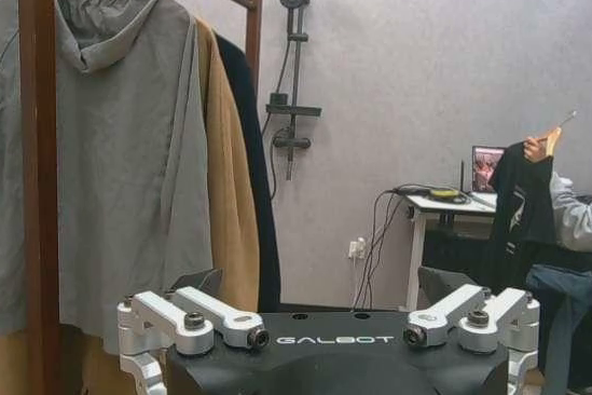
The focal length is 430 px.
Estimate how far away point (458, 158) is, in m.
2.235
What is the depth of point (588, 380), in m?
1.432
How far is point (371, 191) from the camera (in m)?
2.260
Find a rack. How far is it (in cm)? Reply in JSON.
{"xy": [46, 182], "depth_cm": 70.3}
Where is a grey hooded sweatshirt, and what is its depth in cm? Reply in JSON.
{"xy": [133, 196], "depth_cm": 73.3}
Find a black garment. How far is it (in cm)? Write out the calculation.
Position in the image: (524, 220)
Opposite edges: (495, 216), (554, 223)
Size in the image = √((554 − 495)² + (223 − 216)²) = 59 px
Physical size ≈ 19.0 cm
Depth = focal length × physical size ÷ size in the image = 430 × 19.0 ÷ 59 = 138.5 cm
